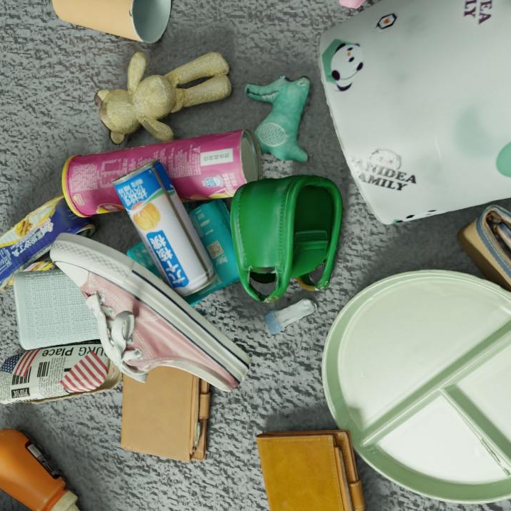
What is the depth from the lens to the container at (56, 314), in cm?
75.8
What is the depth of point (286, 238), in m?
0.61
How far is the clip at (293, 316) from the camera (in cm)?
69.8
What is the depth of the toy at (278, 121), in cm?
69.7
